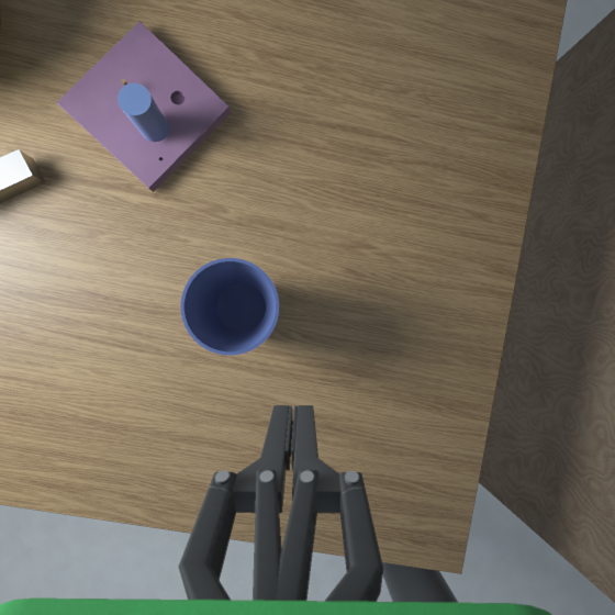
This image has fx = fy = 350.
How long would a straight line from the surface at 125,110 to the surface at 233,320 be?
8.8 inches
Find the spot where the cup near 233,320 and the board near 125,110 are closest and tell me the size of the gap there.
5.0 inches
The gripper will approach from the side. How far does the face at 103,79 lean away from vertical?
90 degrees
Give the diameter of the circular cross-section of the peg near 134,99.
1.2 inches
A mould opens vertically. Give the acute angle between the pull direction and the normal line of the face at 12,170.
0 degrees
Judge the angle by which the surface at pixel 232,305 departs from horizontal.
0 degrees
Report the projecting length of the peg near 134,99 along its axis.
2.0 inches
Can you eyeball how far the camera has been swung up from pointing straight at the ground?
4 degrees
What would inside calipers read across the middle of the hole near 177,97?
0.6 inches
